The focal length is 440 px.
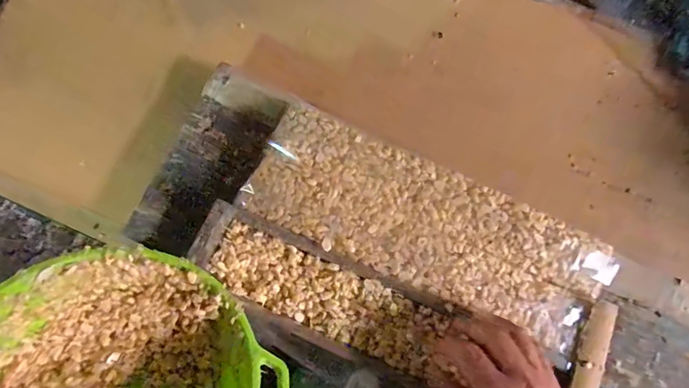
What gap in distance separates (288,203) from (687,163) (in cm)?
50.5

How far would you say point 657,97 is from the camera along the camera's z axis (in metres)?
0.580

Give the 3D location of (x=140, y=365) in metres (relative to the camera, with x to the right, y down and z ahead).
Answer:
(-0.182, 0.153, 0.389)

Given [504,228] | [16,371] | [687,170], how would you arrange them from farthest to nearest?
1. [687,170]
2. [504,228]
3. [16,371]

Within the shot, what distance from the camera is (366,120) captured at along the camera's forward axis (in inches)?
22.37

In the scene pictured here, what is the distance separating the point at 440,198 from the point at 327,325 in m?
0.169

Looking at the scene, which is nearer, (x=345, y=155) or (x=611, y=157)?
(x=345, y=155)

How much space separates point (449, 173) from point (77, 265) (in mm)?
348

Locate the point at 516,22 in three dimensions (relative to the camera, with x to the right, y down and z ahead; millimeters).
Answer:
(234, -233, 602)

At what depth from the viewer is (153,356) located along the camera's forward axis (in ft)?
1.304

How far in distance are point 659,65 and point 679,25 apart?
0.169 ft

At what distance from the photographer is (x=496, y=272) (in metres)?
0.434

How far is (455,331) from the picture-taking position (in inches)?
15.93

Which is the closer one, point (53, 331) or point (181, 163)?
point (53, 331)

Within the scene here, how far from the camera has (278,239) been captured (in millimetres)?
433

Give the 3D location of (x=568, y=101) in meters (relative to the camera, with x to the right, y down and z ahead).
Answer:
(0.296, -0.122, 0.582)

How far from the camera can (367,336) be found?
16.26 inches

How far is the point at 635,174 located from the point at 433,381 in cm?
38.1

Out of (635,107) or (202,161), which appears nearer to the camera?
(202,161)

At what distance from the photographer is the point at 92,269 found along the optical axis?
36.1cm

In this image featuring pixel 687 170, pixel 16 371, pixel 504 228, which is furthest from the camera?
pixel 687 170

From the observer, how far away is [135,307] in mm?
393

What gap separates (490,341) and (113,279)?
0.329 meters
